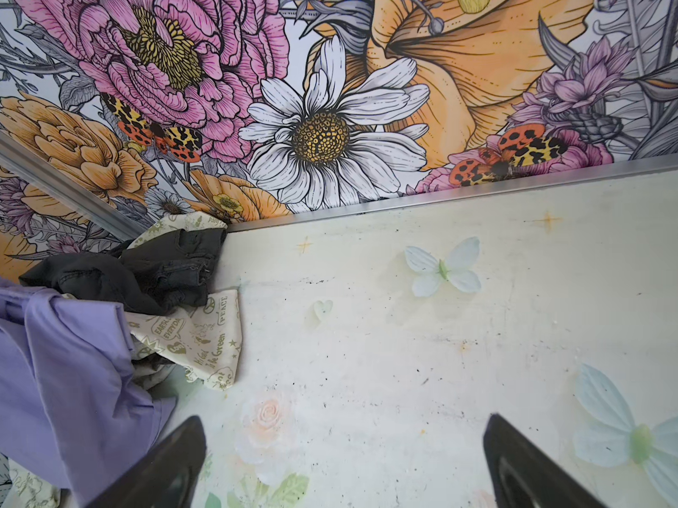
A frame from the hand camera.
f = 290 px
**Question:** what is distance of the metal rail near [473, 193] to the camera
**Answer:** Around 44.4 centimetres

